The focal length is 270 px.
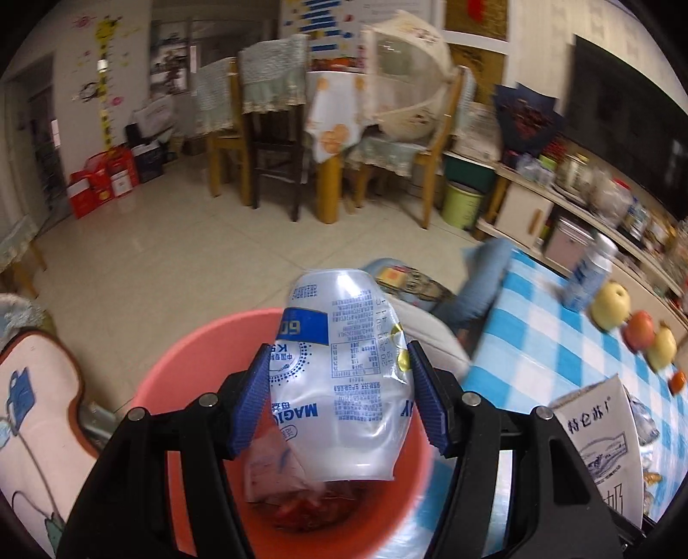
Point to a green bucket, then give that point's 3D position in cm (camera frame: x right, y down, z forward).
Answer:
(460, 204), at (68.7, -44.0, 135.3)

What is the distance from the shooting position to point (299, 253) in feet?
3.812

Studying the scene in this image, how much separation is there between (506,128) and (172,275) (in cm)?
176.0

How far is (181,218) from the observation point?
140.4cm

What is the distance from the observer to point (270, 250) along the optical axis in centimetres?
117.6

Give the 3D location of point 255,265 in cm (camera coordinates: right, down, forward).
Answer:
(-36.3, -6.8, 108.6)

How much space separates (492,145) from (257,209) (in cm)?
140.8

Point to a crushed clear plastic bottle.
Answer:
(344, 378)

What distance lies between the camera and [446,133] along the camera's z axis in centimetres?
105.0

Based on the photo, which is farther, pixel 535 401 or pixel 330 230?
pixel 330 230

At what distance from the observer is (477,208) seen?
132.7 cm

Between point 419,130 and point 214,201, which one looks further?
point 214,201

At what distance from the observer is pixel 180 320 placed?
32.55 inches

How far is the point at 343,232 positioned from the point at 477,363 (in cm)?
112.8

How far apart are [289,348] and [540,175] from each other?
55.56 inches

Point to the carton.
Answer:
(597,434)

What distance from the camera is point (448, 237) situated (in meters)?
1.359

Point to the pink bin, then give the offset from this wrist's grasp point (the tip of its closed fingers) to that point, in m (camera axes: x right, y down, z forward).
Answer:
(185, 365), offset (-0.129, 0.036, 0.054)

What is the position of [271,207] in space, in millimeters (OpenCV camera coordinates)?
(-407, -439, 1499)

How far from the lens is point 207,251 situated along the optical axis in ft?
3.778
